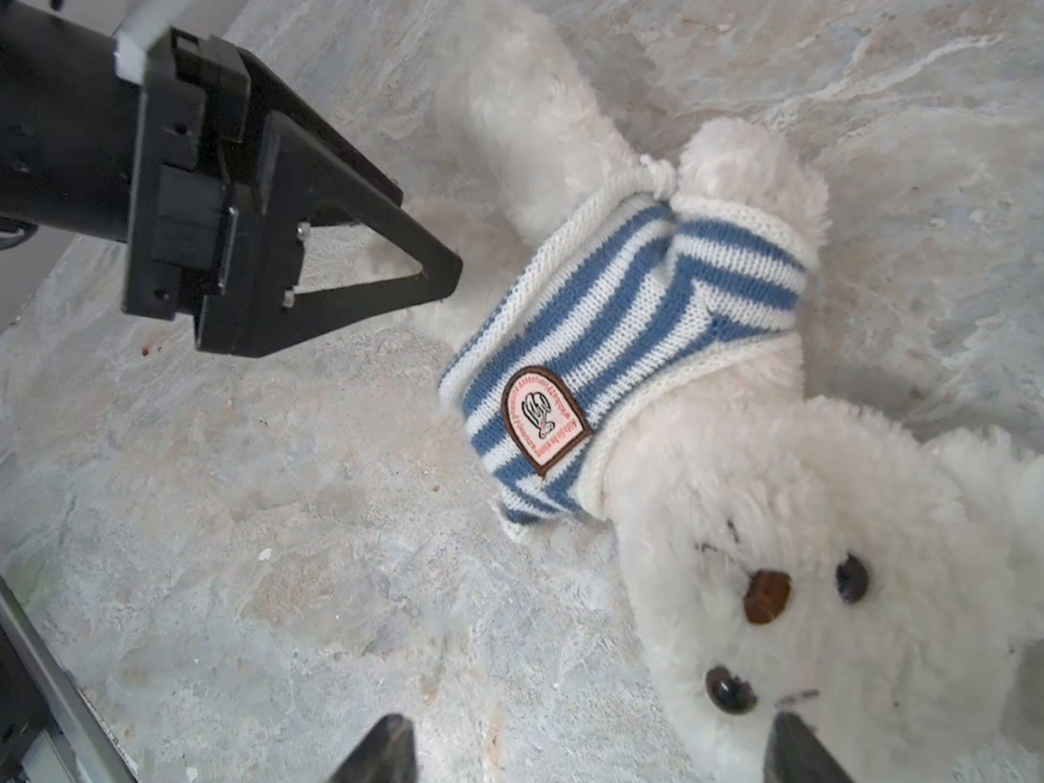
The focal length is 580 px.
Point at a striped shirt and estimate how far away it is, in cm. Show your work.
Location: (661, 288)
Edge pixels: (483, 462), (750, 208)
Apparent size = √((750 − 483)² + (462 − 208)²) = 369 px
True size ≈ 13.4 cm
Distance from the camera = focal length × true size / apparent size = 580 × 13.4 / 369 = 21.1 cm
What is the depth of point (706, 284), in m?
0.192
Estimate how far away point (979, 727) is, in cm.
16.5
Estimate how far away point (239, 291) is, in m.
0.174
